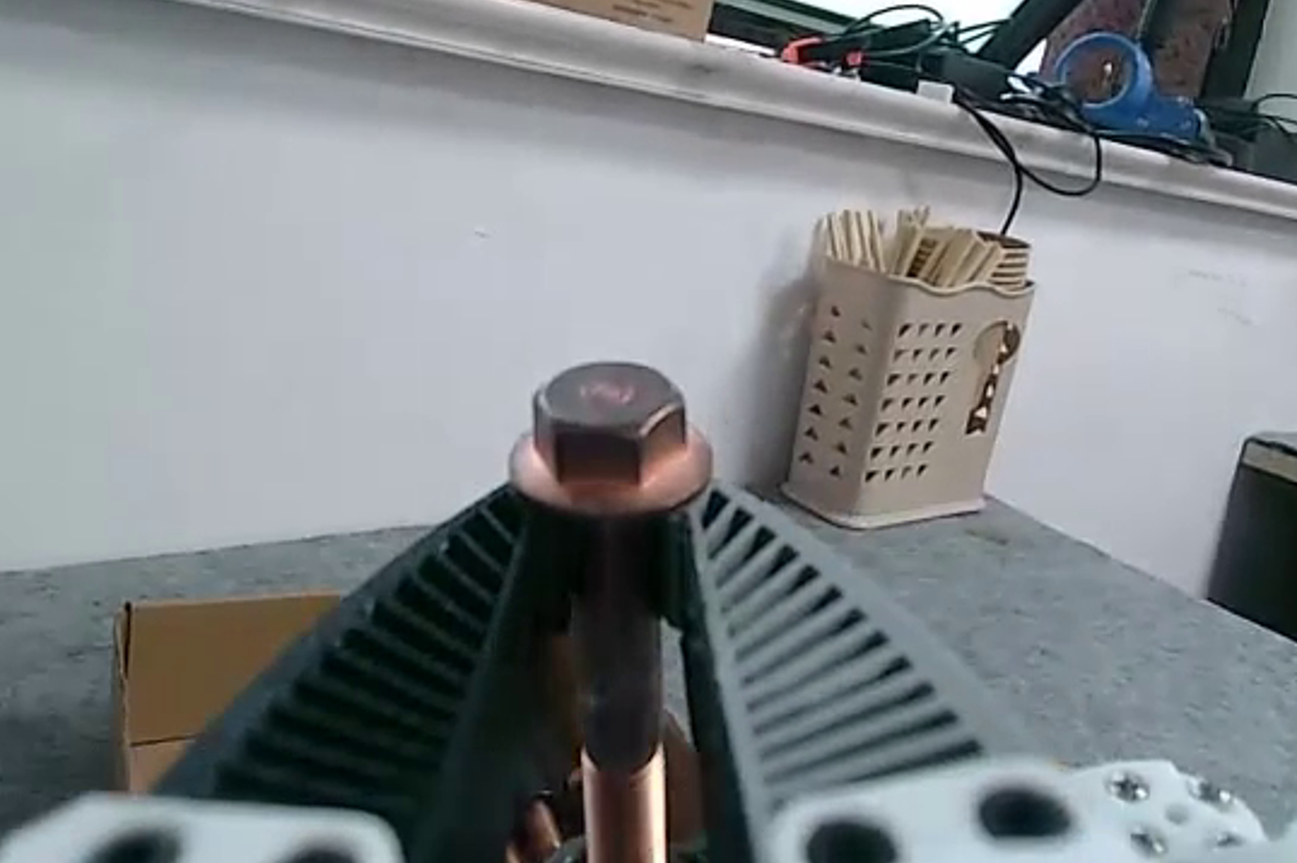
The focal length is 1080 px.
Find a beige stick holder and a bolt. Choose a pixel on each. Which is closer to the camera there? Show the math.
Beige stick holder: at (910, 367), depth: about 64.6 cm
Bolt: at (608, 435), depth: about 11.3 cm
Comparison: 11.3 < 64.6
Closer: bolt
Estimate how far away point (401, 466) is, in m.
0.557
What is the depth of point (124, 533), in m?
0.481
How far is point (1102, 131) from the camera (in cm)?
82.4
